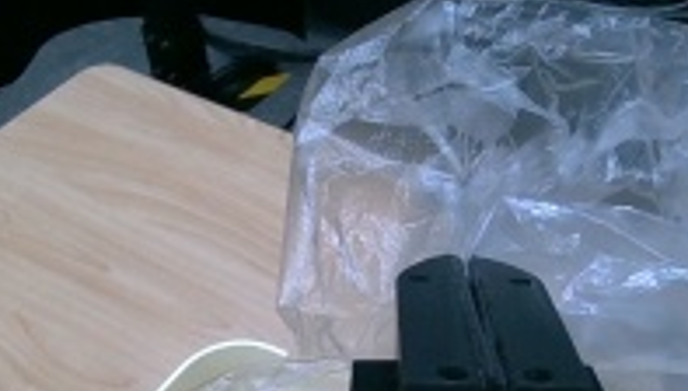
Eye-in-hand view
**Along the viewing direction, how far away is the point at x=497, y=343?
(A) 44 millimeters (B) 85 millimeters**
(B) 85 millimeters

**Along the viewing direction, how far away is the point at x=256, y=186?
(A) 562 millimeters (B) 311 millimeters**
(A) 562 millimeters

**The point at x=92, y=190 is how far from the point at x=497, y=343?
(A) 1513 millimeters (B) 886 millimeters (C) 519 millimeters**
(C) 519 millimeters

